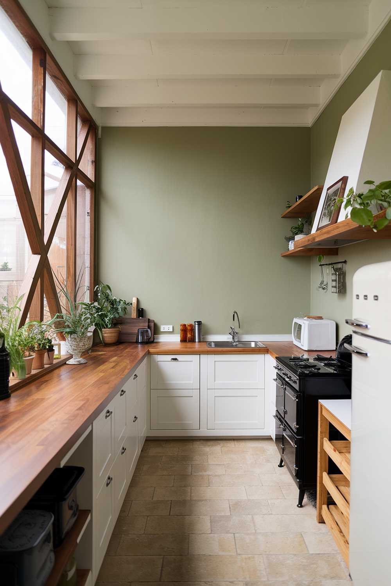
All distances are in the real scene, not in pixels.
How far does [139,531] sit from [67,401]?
0.97 meters

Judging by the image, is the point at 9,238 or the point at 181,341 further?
the point at 181,341

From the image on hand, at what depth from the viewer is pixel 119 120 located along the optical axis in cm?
387

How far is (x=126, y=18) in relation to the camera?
2525 mm

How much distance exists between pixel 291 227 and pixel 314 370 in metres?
1.86

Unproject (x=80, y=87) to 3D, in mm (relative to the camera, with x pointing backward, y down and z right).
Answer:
(-3283, -1886, -1051)

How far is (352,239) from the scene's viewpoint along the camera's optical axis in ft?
8.53

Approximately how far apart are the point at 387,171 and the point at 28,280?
2362 mm

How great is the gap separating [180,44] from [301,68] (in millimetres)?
1041

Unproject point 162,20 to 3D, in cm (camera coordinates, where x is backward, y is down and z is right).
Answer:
(-252, -192, -23)

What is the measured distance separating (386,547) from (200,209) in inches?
127

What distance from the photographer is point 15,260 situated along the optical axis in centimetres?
227

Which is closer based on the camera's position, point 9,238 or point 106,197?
point 9,238

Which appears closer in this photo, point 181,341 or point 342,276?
point 342,276

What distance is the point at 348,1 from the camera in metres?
2.46

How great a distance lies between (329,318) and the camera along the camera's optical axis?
338 cm

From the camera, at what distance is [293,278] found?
12.8ft

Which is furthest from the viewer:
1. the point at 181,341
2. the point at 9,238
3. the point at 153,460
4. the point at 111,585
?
the point at 181,341

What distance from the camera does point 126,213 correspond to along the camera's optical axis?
3.91 meters

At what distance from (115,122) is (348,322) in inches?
132

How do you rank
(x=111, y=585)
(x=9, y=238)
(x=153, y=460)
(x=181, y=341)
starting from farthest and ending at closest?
(x=181, y=341), (x=153, y=460), (x=9, y=238), (x=111, y=585)

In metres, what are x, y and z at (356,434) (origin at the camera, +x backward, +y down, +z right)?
(-1.60, 0.63, 0.72)

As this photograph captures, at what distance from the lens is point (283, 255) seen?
12.6 feet
